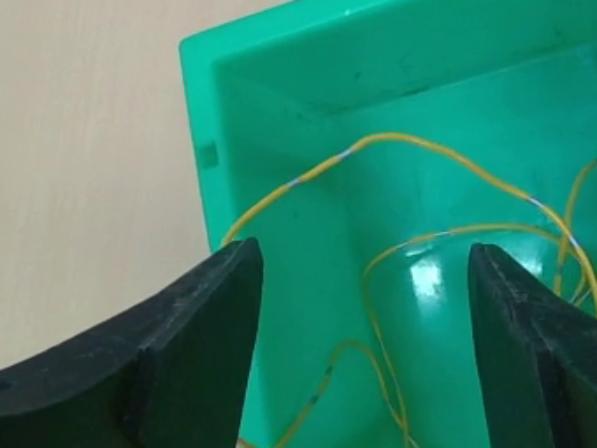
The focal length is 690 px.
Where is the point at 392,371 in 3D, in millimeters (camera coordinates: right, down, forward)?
(32, 50, 234)

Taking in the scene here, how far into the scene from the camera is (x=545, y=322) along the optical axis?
93mm

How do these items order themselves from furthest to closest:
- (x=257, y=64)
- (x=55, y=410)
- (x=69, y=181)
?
(x=69, y=181)
(x=257, y=64)
(x=55, y=410)

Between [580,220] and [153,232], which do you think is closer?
[580,220]

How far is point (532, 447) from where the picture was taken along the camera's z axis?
0.079 metres

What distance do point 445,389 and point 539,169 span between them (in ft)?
0.260

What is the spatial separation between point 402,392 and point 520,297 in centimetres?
13.7

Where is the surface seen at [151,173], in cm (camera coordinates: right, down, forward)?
(-5.9, -2.1, 28.9)

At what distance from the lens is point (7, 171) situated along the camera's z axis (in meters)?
0.323

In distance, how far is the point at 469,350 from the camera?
225 mm

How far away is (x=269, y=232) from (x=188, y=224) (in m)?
0.094

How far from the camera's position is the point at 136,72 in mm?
297

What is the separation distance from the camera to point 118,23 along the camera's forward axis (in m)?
0.304

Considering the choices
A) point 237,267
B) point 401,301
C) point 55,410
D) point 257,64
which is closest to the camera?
point 55,410

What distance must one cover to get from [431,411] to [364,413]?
2.8cm

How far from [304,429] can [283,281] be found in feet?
0.129

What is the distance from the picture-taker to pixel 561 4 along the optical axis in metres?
0.176

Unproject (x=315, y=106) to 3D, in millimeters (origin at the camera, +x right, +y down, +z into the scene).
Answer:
(6, -39, 227)

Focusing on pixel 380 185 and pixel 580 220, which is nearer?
pixel 580 220

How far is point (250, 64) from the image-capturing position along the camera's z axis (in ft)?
0.614

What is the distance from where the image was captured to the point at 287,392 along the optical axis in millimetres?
181

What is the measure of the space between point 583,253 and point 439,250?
0.157ft

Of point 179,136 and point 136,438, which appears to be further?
point 179,136
